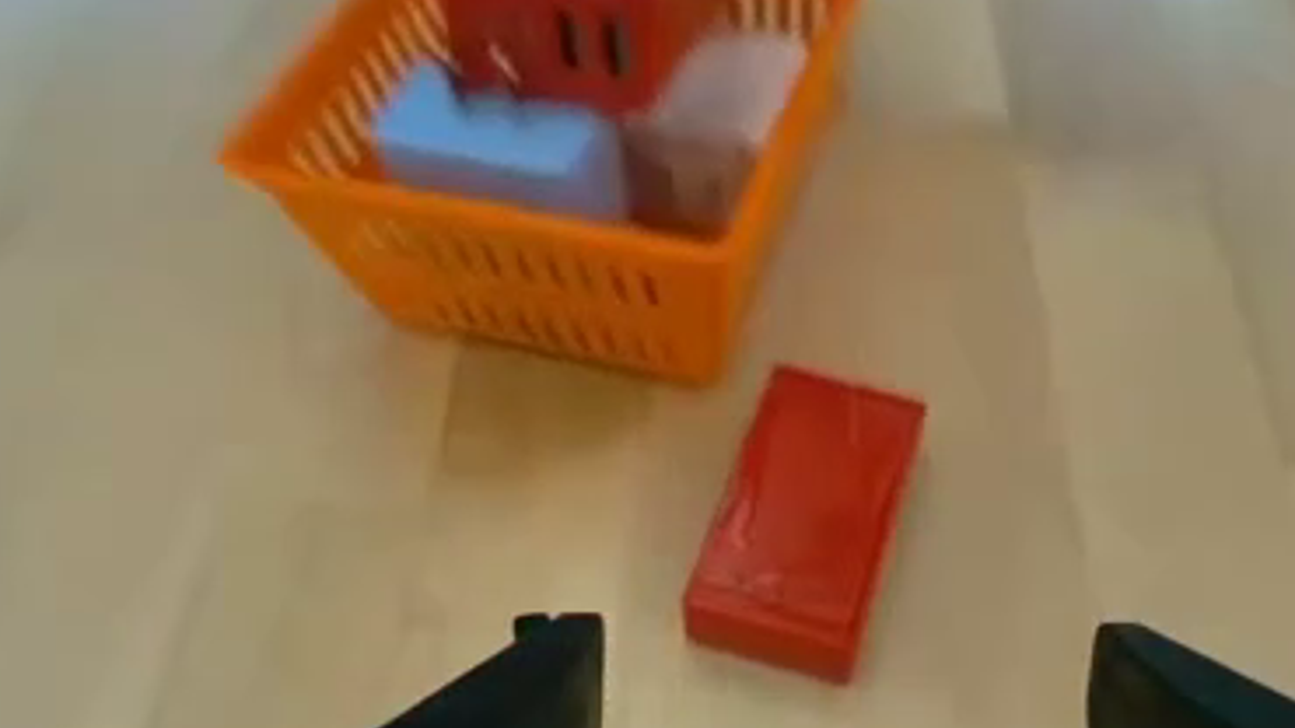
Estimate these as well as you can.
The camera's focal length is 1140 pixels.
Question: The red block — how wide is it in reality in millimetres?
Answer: 34

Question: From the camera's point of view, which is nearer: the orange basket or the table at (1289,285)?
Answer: orange basket

